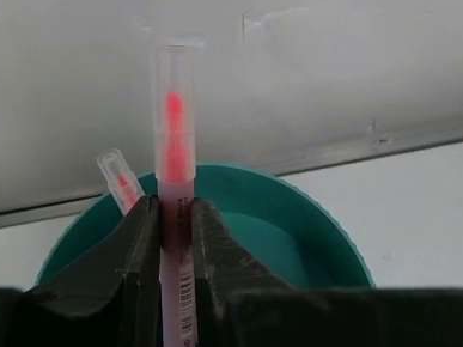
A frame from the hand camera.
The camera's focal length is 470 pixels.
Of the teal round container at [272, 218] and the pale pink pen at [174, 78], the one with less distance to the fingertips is the pale pink pen.
